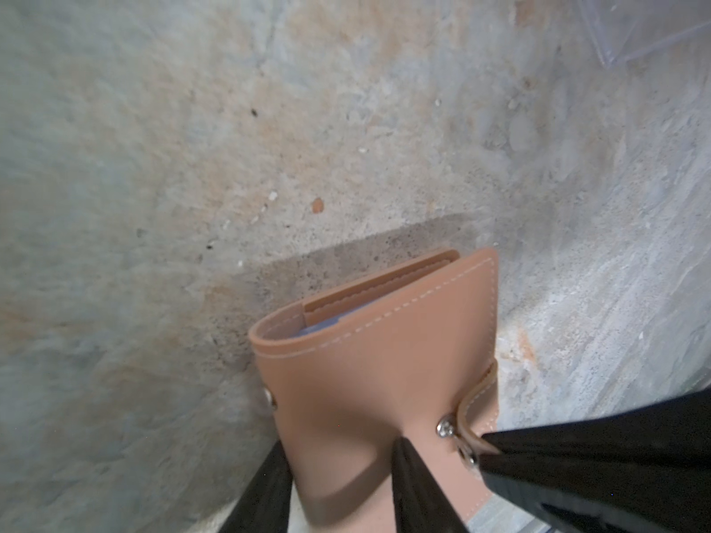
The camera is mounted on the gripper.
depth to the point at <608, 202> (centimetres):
15.1
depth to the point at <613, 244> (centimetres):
16.2
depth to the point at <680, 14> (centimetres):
14.2
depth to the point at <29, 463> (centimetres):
6.1
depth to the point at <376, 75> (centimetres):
8.2
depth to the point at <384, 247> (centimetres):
9.4
